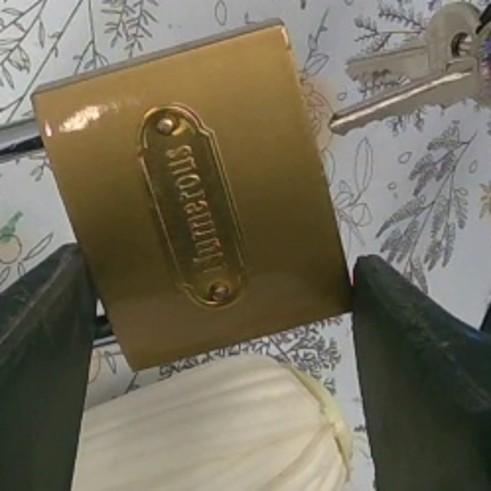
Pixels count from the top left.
Grasp planning: width of the brass padlock at [182, 148]?
Options: 13.2 cm | 4.4 cm | 6.3 cm | 9.1 cm
Answer: 4.4 cm
At what distance from the camera does the brass padlock at [182, 148] appear?
Options: 44.8 cm | 19.7 cm | 13.1 cm | 29.7 cm
Answer: 13.1 cm
